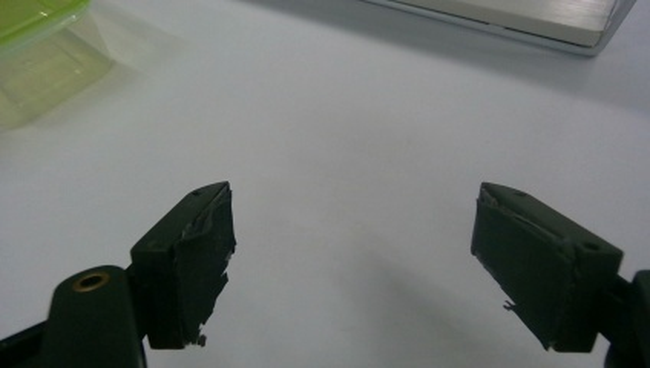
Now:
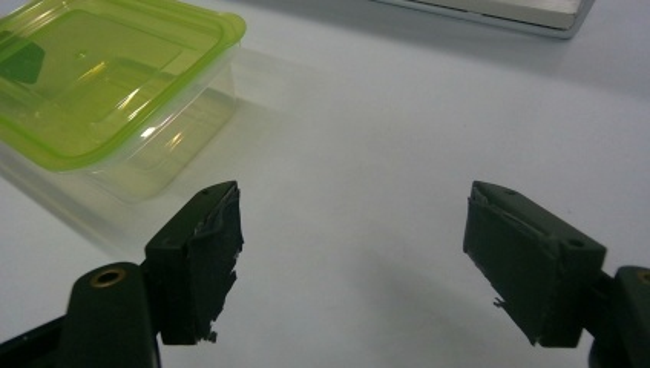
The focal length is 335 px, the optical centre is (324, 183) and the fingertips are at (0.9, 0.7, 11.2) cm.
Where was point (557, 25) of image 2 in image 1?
[581, 42]
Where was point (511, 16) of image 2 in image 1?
[531, 29]
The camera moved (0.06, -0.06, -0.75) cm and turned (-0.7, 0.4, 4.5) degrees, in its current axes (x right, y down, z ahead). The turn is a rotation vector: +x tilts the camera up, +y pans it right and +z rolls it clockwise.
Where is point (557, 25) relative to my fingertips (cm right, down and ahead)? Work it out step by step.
Match in image 1: (581, 42)
Lens distortion: small
With the camera's turn undone = (581, 42) rotated by (0.7, -0.4, -4.5) degrees = (567, 18)
Shift in x = 567 - 557 = 10 px
Pixels from centre = 567 - 324 = 243 px
Depth = (focal length · move right - pixels from centre · move ahead) / shift = (335 · 0.06 - 243 · (-0.75)) / 10 = (20.1 - (-182.25)) / 10 = 202.35 / 10 = 20.2 cm
Right of the camera ≈ 14.2 cm
Down from the camera ≈ -9.7 cm
From the fingertips = (right, down, depth) - fingertips = (14.2, -9.7, 20.2) - (0.9, 0.7, 11.2) = (13.3, -10.4, 9.0) cm
Would the fingertips close on that exact spot? no
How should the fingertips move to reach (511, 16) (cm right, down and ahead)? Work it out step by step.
Match in image 1: (531, 29)
Lens distortion: small
With the camera's turn undone = (531, 29) rotated by (0.7, -0.4, -4.5) degrees = (516, 9)
Shift in y = 9 - 16 = -7 px, too small to triangulate
Depth ≈ 20.8 cm
Right of the camera ≈ 11.8 cm
Down from the camera ≈ -10.5 cm
From the fingertips = (right, down, depth) - fingertips = (11.8, -10.5, 20.8) - (0.9, 0.7, 11.2) = (10.9, -11.2, 9.6) cm
Would the fingertips close on that exact spot? no
